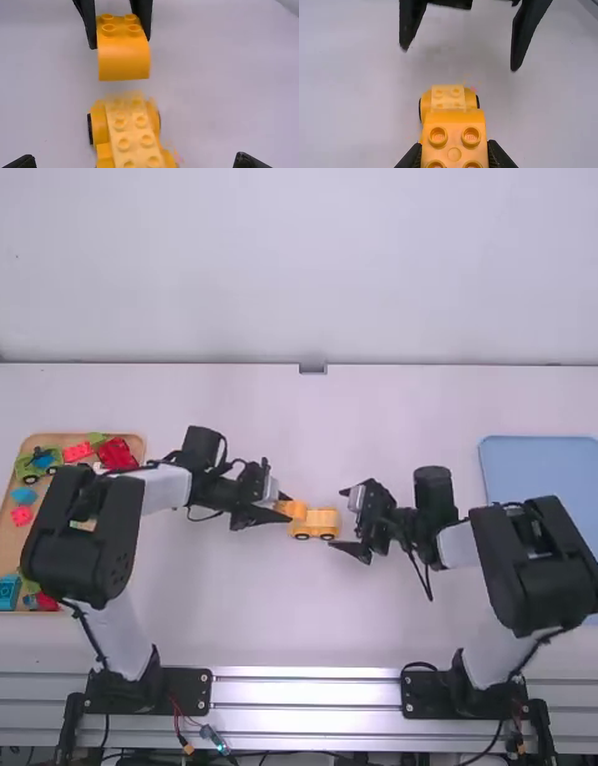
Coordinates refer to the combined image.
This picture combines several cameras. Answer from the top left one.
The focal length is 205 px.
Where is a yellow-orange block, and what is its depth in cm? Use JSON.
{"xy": [124, 59], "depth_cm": 12.1}
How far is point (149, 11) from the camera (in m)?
0.137
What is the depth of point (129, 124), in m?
0.150
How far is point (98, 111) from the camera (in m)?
0.161
